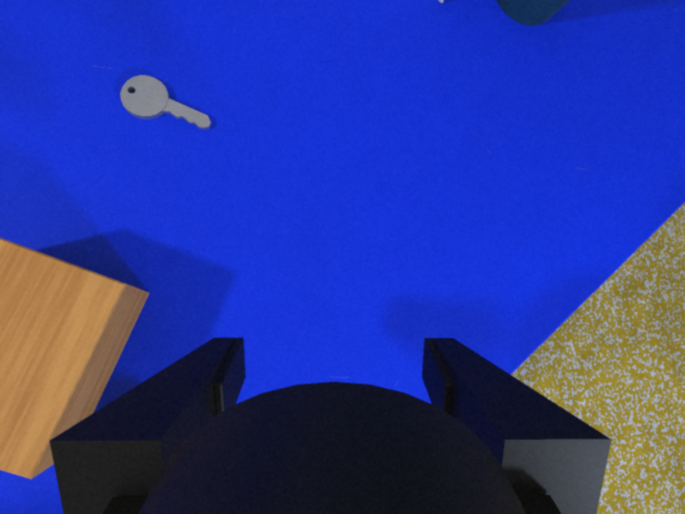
Q1. What depth would a depth sensor at the camera report for the block at x=54, y=349?
A1. 167 millimetres.

Q2. From where the camera stands, is the spot at pixel x=443, y=55 or the key at x=157, y=102 closer?
A2. The key at x=157, y=102.

Q3. From where the camera sits, does the spot at pixel x=29, y=377 lie nearer than the spot at pixel x=193, y=325? Reply YES or NO.
A3. YES.

Q4. what's the gap in depth from the spot at pixel x=397, y=375 to the spot at pixel x=670, y=209
A4. 58 millimetres.

